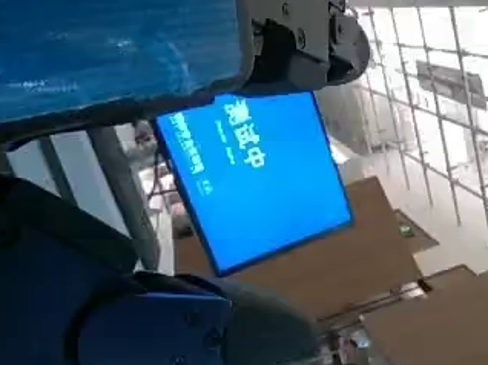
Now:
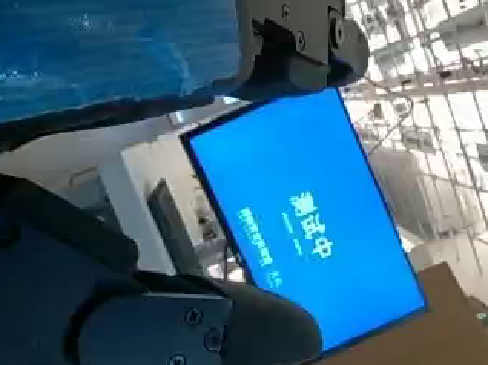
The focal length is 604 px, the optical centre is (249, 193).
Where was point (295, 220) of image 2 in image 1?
[229, 128]
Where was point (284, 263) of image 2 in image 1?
[216, 171]
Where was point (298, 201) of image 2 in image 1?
[233, 109]
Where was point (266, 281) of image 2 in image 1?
[197, 188]
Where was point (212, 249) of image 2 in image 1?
[143, 153]
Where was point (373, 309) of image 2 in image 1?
[301, 220]
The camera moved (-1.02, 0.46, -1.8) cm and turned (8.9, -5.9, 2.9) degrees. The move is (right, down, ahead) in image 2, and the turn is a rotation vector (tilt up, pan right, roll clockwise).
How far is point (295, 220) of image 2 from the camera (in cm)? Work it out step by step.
In image 1: (229, 128)
Lens distortion: small
Without the rotation = (229, 128) rotated by (-8.9, 5.9, -2.9) degrees = (290, 222)
Shift in x = 290 − 295 = -5 px, too small to triangulate
Depth ≈ 129.4 cm
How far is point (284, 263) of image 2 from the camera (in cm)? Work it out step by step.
In image 1: (216, 171)
Lens distortion: small
Without the rotation = (216, 171) rotated by (-8.9, 5.9, -2.9) degrees = (280, 265)
Shift in x = 280 − 284 = -4 px, too small to triangulate
Depth ≈ 129.9 cm
